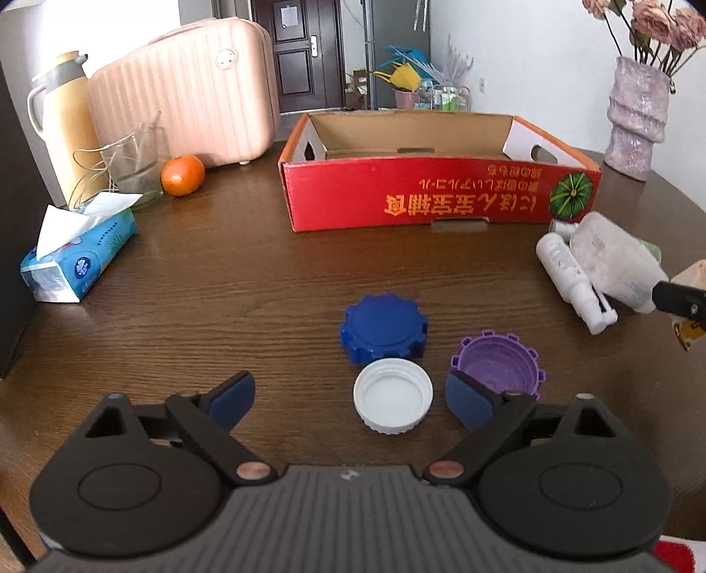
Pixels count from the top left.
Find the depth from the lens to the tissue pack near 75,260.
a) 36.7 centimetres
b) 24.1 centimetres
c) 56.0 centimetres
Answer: b) 24.1 centimetres
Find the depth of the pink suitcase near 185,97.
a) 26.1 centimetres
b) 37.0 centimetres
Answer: b) 37.0 centimetres
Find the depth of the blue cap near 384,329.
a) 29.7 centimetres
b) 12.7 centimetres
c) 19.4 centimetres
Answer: c) 19.4 centimetres
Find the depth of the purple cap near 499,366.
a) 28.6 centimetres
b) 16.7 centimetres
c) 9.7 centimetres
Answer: b) 16.7 centimetres
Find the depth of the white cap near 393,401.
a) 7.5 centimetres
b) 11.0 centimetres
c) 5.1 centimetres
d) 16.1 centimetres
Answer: d) 16.1 centimetres
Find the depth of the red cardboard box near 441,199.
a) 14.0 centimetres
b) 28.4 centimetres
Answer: b) 28.4 centimetres
